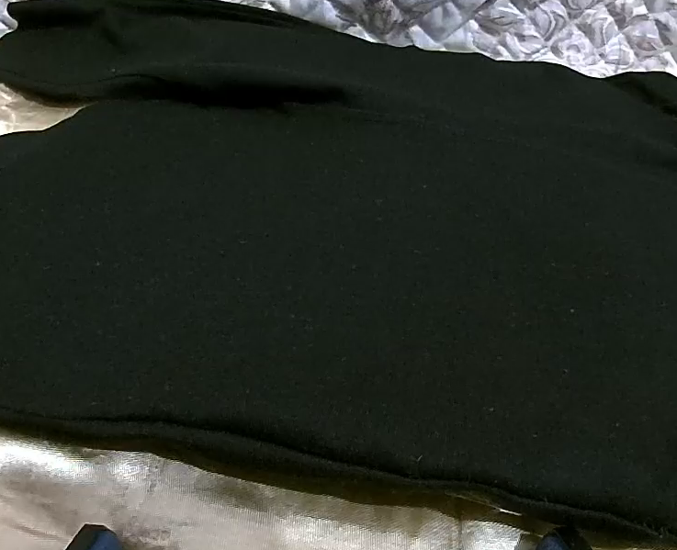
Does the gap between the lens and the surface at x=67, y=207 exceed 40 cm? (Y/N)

N

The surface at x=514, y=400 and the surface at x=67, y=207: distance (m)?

0.171 m

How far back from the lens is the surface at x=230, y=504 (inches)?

4.3 in

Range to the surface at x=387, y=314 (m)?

0.147 m

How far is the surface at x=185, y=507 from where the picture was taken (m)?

0.109 m

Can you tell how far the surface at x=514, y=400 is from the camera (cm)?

12.2 cm

